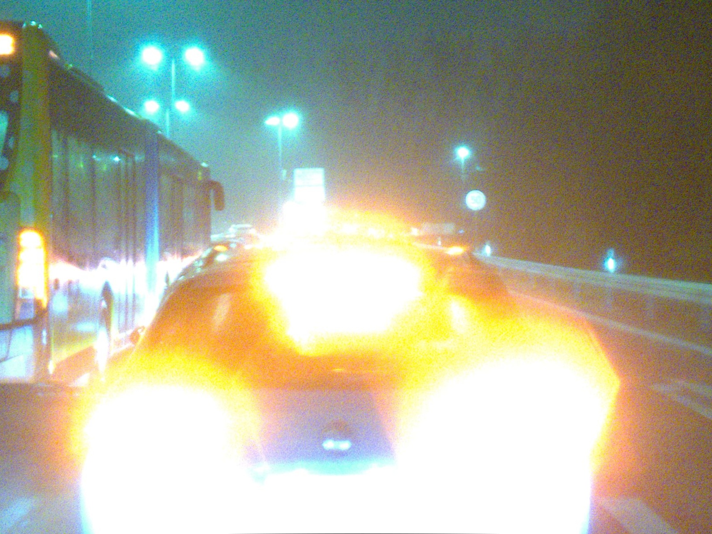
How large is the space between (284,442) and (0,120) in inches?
264

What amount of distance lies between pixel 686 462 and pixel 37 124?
5131mm

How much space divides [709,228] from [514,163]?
30675 millimetres

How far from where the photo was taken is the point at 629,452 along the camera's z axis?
1095cm

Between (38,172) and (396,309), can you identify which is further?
(38,172)

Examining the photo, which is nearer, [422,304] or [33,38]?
[422,304]

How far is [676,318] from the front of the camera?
27780 millimetres

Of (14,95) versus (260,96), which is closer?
(260,96)

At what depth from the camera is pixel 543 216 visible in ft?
259

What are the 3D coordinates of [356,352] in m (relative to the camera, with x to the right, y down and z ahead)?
(0.00, 0.27, 4.79)

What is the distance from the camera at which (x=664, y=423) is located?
499 inches

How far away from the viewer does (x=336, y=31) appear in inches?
189

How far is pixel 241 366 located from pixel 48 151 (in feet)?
21.1

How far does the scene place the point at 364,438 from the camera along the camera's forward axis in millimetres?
4705

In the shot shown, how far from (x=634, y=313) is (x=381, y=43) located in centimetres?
2647

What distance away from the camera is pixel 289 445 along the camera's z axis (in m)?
4.70

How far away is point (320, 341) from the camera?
4.79 m

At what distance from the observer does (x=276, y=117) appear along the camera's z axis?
4766 millimetres

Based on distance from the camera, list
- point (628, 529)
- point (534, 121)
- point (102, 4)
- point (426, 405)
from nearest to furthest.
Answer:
point (426, 405)
point (628, 529)
point (102, 4)
point (534, 121)

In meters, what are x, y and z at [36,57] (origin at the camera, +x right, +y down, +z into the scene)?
(-2.27, -1.48, 10.83)

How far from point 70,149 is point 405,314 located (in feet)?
23.0

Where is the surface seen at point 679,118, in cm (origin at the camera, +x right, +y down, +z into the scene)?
(810, -369, 3817)

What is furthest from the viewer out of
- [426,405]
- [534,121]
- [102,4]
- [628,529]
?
[534,121]
